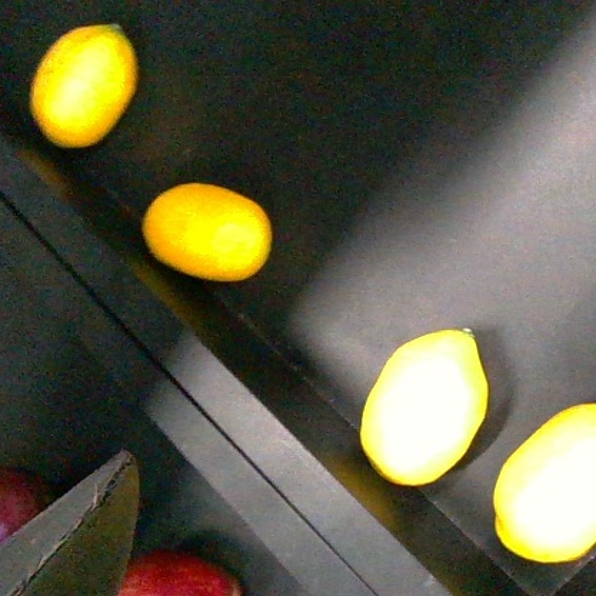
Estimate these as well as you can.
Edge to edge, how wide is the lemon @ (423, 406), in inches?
2.1 inches

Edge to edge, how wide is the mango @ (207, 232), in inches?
2.2 inches

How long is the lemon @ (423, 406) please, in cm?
8.5 centimeters

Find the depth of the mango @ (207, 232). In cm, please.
32.4 centimeters

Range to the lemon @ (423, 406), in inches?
10.5 inches

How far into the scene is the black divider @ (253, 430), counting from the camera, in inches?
11.1 inches

